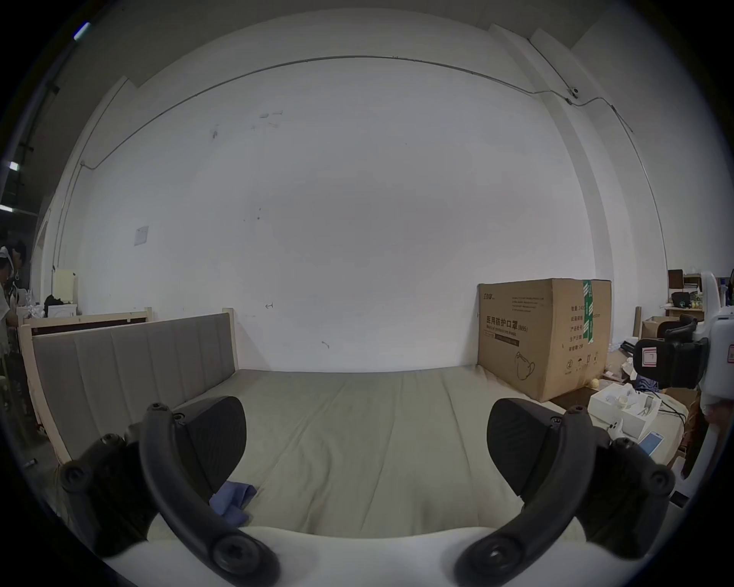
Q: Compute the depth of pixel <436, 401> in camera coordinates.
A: ~78.5 centimeters
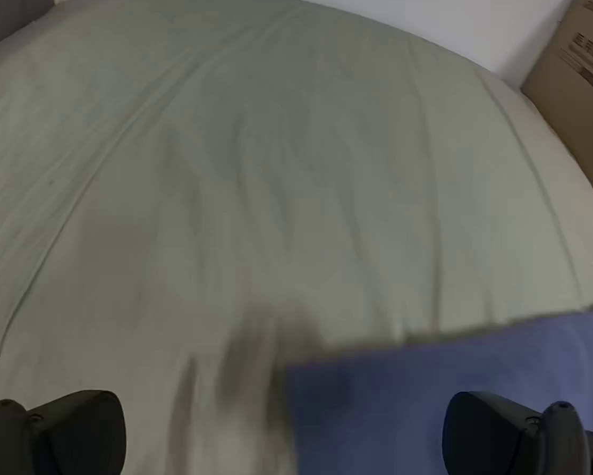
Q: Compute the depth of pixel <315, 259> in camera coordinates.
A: ~19.2 centimeters
